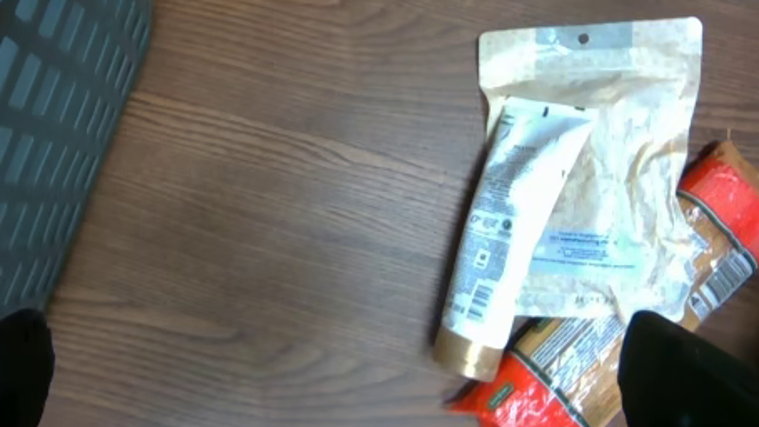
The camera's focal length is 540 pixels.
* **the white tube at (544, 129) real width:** 5cm
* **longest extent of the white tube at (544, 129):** 21cm
